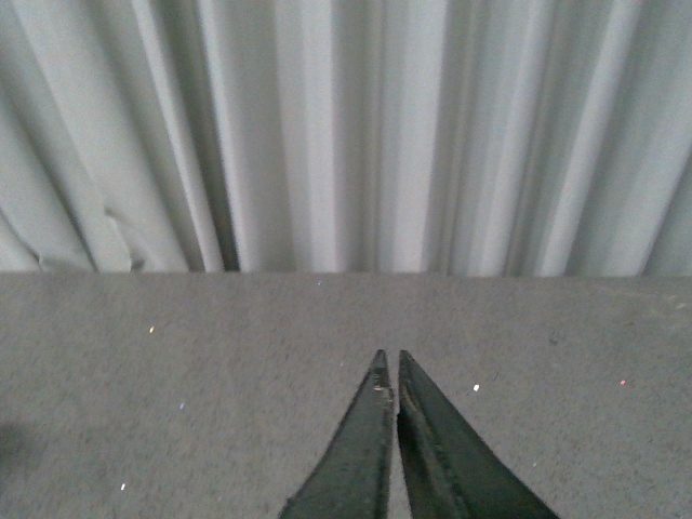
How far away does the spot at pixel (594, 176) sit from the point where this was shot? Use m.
It's roughly 0.610 meters from the lens.
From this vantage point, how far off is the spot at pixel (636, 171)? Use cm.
Roughly 60.1 centimeters from the viewpoint.
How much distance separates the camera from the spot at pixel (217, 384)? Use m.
Its depth is about 0.474 meters.
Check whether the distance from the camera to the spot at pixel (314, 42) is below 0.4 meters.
no
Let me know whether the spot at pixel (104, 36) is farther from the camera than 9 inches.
yes
